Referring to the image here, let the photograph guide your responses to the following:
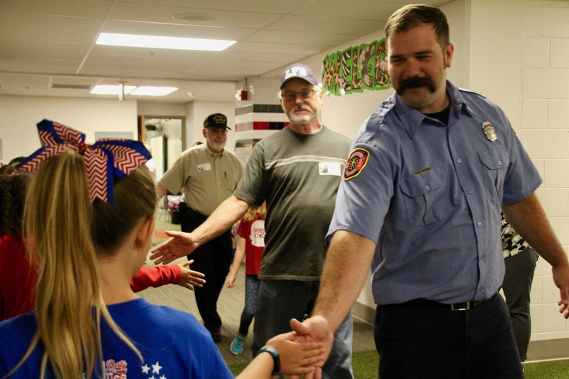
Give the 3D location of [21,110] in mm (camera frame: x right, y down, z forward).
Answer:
(-5661, -1701, 13930)

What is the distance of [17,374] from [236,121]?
8991 millimetres

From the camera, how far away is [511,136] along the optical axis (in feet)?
7.31

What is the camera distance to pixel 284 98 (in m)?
3.42

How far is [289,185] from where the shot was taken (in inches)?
127

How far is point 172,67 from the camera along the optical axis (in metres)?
8.62

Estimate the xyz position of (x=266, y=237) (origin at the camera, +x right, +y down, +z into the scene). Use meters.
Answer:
(-0.09, 0.25, 3.36)

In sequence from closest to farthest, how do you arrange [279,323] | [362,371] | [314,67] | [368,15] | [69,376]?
1. [69,376]
2. [279,323]
3. [362,371]
4. [368,15]
5. [314,67]

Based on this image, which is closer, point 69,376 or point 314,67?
point 69,376

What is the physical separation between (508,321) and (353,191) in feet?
2.24

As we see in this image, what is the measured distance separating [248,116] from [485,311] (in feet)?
24.8

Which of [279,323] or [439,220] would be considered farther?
[279,323]

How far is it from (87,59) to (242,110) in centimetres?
261

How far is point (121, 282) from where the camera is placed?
4.35ft

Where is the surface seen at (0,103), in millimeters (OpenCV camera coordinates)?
(-6038, -1829, 13742)

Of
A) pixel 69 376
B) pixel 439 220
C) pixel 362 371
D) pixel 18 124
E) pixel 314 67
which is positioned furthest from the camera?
pixel 18 124

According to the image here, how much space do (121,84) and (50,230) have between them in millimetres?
9429

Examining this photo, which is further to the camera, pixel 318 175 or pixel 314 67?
pixel 314 67

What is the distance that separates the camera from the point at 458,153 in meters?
2.08

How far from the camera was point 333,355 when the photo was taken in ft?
10.1

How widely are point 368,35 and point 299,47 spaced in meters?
1.16

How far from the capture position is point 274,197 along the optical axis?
3.29 m

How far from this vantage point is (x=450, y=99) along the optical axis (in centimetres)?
218
